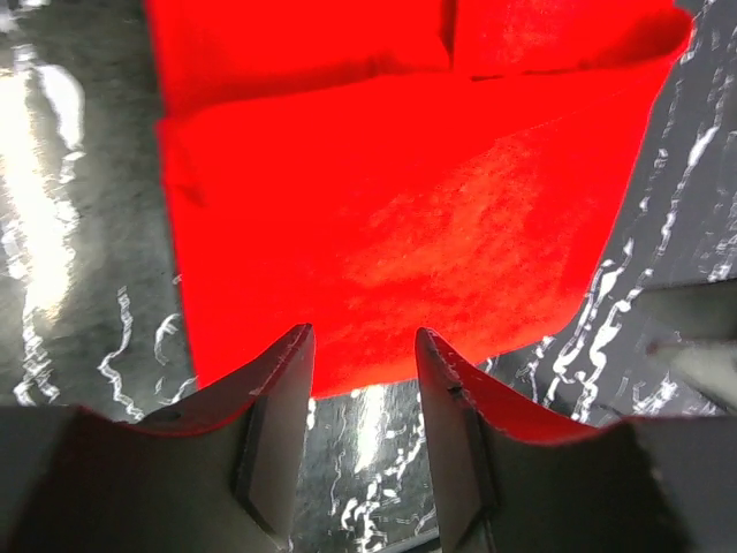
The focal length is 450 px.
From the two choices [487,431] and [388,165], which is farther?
[388,165]

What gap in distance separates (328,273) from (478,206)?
8.5 cm

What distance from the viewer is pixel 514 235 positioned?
0.250 metres

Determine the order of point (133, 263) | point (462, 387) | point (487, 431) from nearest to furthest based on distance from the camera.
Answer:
point (487, 431)
point (462, 387)
point (133, 263)

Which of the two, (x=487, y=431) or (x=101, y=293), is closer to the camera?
(x=487, y=431)

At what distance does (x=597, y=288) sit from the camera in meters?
0.338

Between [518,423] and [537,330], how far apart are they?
0.235 meters

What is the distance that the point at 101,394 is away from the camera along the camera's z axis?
0.702 ft

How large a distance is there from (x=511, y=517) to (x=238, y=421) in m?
0.043

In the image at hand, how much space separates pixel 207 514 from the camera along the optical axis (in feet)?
0.207

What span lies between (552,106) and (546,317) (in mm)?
135

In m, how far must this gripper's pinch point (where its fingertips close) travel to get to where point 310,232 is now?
0.072

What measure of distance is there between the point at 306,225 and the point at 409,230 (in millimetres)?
53

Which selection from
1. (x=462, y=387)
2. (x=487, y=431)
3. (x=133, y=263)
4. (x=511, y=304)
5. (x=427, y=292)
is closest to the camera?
(x=487, y=431)

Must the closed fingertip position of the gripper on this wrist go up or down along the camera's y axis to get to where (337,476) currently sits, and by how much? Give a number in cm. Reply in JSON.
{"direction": "down", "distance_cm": 12.1}

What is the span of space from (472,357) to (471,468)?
0.208 m

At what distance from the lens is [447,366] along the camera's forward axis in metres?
0.107

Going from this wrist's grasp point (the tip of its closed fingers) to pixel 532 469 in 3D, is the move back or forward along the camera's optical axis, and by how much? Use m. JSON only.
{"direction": "back", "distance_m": 0.101}

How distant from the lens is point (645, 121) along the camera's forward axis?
23.7 centimetres

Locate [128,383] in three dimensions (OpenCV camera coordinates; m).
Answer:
(-0.118, 0.050, 0.217)

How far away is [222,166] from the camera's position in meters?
0.168

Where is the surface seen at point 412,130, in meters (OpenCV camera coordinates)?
(0.019, -0.066, 0.198)

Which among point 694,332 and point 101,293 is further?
point 694,332

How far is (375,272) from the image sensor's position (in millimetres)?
227

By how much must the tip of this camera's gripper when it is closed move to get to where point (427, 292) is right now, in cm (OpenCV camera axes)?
(3.3, -1.3, 9.6)

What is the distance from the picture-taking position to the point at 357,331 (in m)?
0.240

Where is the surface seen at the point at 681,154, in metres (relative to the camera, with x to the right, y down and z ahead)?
(0.212, -0.086, 0.303)
